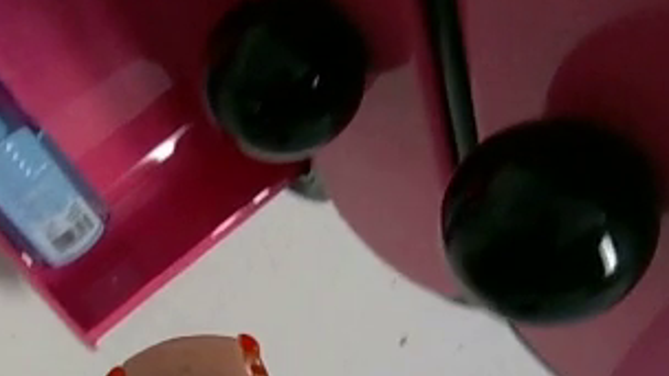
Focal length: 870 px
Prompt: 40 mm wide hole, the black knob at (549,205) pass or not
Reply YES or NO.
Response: YES.

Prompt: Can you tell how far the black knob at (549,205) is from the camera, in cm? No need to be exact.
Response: Measured from the camera, the black knob at (549,205) is 12 cm away.

